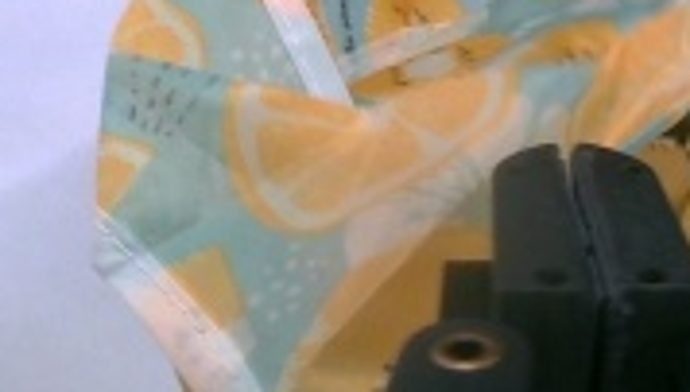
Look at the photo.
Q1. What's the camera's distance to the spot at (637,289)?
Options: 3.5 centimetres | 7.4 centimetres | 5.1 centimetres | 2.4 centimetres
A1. 7.4 centimetres

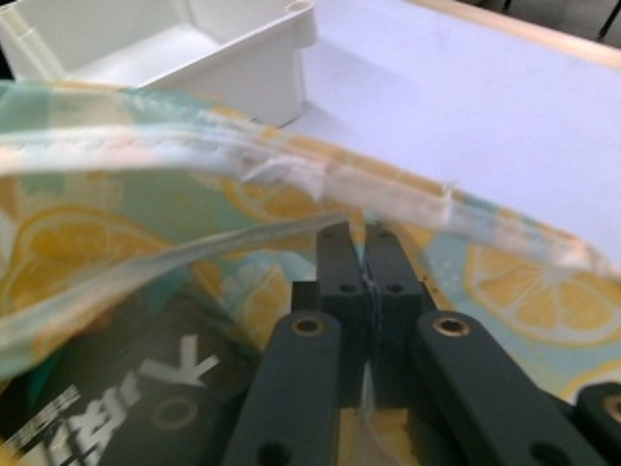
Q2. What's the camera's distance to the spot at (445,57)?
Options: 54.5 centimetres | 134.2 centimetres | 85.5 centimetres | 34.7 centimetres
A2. 34.7 centimetres

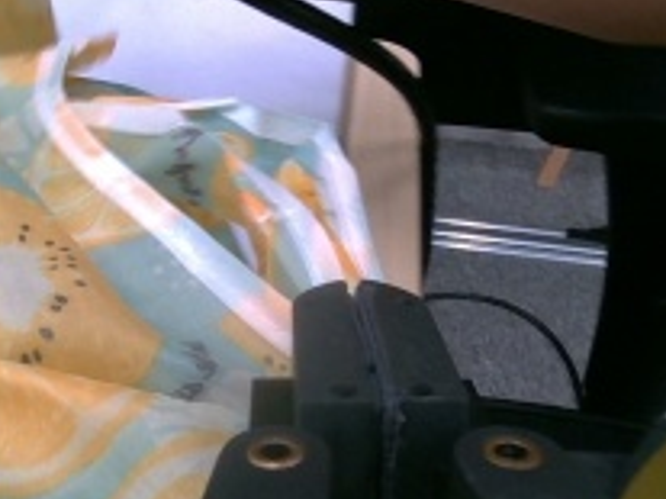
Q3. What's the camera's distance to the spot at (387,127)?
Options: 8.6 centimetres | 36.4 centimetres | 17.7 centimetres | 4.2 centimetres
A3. 36.4 centimetres

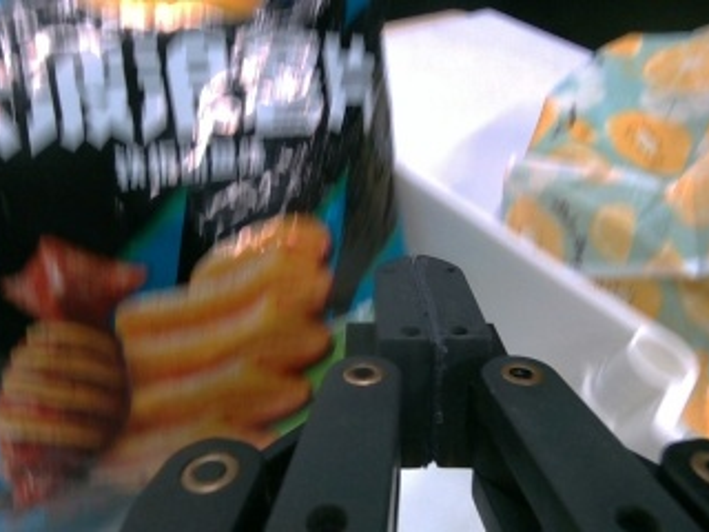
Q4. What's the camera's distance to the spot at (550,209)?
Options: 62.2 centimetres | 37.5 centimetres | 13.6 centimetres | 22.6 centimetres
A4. 22.6 centimetres

